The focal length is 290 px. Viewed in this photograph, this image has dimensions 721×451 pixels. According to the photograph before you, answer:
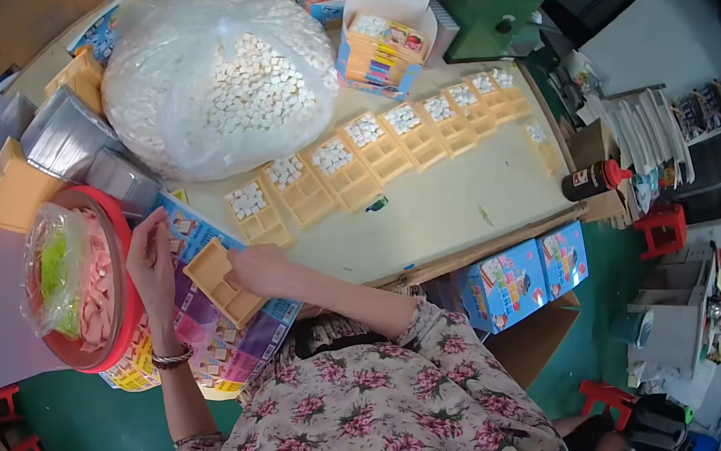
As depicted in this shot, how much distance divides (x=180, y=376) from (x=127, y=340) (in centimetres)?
12.6

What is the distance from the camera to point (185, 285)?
0.43 metres

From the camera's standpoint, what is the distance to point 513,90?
1.971 feet

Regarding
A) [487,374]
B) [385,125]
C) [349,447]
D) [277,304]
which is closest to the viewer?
[349,447]

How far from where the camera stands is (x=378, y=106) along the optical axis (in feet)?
1.78

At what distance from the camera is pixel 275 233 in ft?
1.54

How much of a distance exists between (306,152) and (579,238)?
0.66 m

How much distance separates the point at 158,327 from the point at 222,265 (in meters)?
0.16

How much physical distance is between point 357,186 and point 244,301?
27.0cm

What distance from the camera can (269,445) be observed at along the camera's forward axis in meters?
0.20

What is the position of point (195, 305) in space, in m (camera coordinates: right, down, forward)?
(-0.283, 0.135, 0.423)

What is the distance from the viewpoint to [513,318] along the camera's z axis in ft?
1.63

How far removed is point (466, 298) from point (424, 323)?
263 mm

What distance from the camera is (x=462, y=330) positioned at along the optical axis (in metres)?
0.33

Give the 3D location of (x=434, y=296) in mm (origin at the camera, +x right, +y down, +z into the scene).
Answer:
(208, 195, 767)

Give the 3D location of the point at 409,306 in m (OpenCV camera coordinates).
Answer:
(0.064, 0.103, 0.355)

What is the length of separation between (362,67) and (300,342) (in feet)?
1.65

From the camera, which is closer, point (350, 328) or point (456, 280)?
point (350, 328)

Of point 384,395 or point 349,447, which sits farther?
point 384,395

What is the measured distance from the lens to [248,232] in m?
0.46

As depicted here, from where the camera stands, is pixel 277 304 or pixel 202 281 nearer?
pixel 202 281

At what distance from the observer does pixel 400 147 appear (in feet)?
1.72

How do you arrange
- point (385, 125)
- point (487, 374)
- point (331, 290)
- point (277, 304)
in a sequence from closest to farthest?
point (487, 374)
point (331, 290)
point (277, 304)
point (385, 125)
